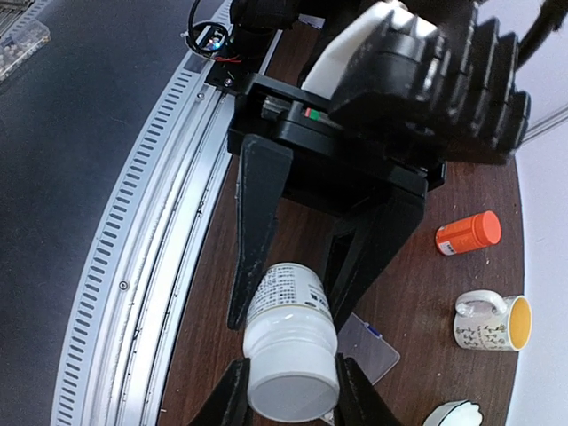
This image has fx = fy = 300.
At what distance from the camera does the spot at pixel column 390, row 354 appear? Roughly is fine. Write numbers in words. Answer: Thirty-six centimetres
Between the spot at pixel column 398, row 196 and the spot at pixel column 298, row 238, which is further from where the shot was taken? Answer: The spot at pixel column 298, row 238
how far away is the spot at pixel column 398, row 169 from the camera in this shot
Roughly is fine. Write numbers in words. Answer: Twelve centimetres
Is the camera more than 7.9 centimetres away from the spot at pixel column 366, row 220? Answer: Yes
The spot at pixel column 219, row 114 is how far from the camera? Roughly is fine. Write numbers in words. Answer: Forty centimetres
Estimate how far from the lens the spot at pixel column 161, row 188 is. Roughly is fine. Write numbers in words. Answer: Thirty-five centimetres
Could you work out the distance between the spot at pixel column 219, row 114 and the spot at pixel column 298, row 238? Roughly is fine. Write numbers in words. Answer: Twenty-one centimetres
